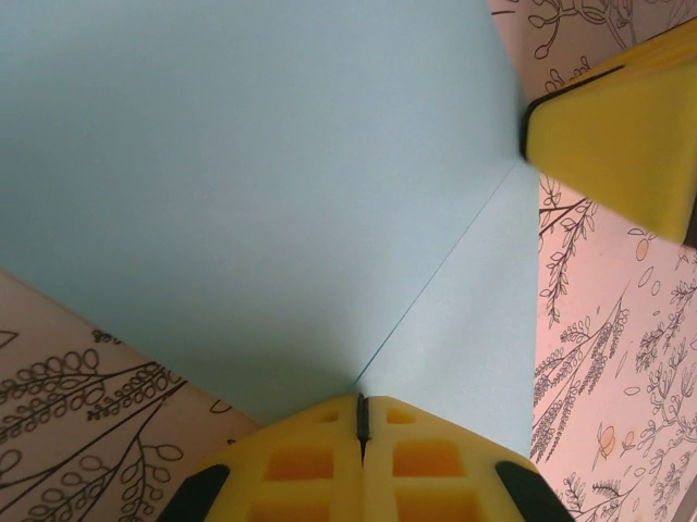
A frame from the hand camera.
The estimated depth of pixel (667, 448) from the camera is 20 centimetres.
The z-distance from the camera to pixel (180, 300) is 7 centimetres.
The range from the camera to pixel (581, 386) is 15 centimetres.
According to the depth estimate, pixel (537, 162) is 10 centimetres from the camera.
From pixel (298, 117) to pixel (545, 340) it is 10 centimetres.
